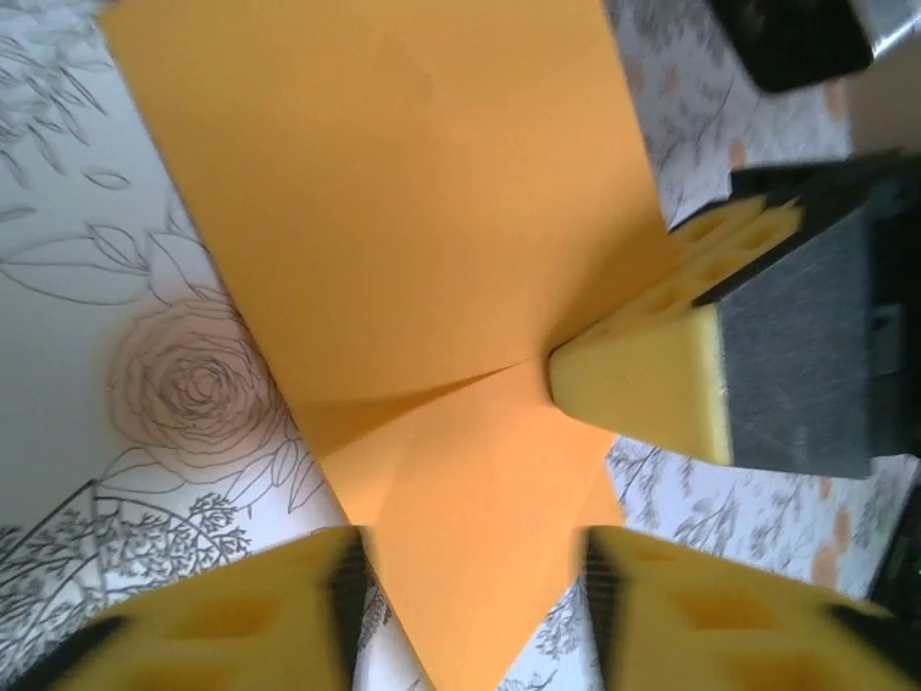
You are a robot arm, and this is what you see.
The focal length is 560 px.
Only counting the approach direction, the paper at (405, 216) is forward of the fingertip plane by 2 in.
